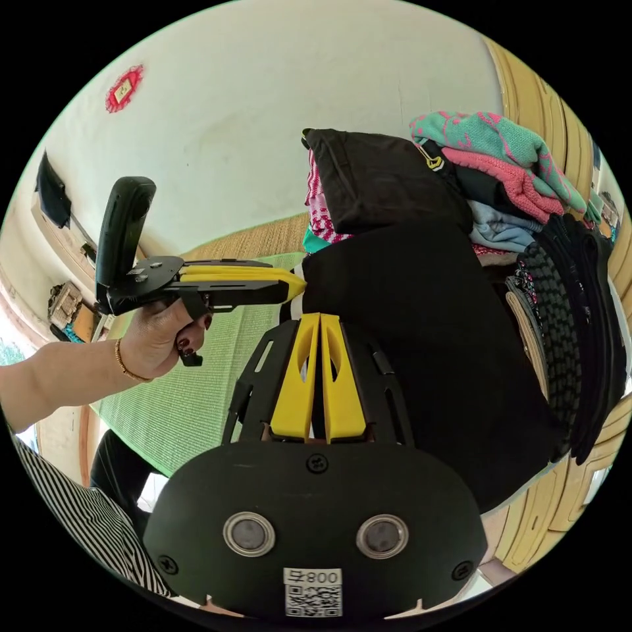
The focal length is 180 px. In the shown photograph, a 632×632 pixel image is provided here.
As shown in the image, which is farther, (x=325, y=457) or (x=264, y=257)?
(x=264, y=257)

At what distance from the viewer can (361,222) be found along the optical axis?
0.22 meters

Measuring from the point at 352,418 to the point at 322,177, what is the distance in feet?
1.13

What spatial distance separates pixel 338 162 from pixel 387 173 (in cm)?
9.0

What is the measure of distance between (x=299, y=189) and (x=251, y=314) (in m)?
0.50

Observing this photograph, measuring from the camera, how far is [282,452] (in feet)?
0.15

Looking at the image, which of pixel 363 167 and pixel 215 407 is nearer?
pixel 363 167

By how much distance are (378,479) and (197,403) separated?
0.50 meters

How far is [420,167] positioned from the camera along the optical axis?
252 mm

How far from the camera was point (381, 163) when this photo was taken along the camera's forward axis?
0.26 m

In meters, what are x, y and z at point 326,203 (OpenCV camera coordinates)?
(0.010, -0.178, 0.246)

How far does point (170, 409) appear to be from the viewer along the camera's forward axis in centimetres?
39.0

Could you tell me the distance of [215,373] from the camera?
16.05 inches

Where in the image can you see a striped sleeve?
[72,500]

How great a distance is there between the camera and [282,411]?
0.07 metres

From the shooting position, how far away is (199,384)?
1.329ft

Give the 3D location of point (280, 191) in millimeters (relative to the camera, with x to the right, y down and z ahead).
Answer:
(-146, -493, 593)

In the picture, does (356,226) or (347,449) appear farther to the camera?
(356,226)
